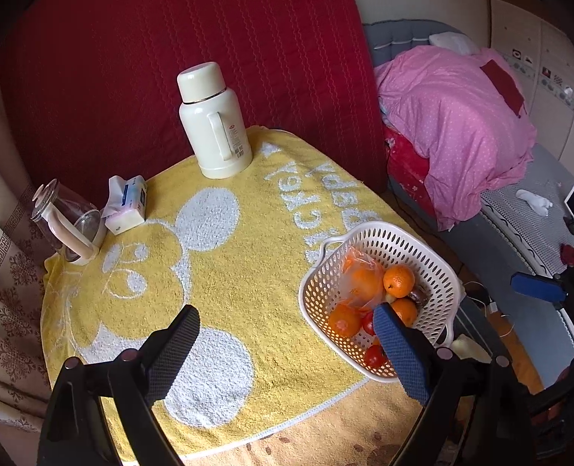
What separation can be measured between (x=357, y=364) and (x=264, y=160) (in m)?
0.446

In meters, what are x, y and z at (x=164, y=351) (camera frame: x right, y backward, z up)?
(-0.049, -0.075, -0.047)

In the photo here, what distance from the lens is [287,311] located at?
0.300 meters

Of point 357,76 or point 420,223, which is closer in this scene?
point 357,76

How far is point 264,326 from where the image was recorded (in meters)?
0.290

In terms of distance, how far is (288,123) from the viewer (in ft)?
3.130

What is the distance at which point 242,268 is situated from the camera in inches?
13.73

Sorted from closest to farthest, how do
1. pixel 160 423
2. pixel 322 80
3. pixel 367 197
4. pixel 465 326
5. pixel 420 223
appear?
pixel 160 423 < pixel 465 326 < pixel 367 197 < pixel 322 80 < pixel 420 223

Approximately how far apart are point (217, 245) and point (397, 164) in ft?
3.809

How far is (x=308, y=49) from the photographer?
79.8 cm

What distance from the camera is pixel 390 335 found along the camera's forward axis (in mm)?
91

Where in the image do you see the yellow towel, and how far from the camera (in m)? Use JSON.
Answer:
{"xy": [228, 264], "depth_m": 0.356}

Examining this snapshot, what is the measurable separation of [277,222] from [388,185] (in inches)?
47.15

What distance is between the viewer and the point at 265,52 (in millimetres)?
757

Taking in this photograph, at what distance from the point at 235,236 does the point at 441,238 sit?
1.167 meters

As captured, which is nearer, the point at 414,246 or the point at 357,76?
the point at 414,246

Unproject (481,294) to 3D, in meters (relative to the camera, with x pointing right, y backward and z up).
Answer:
(1.002, -0.850, -0.301)

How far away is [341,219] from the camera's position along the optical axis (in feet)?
1.251
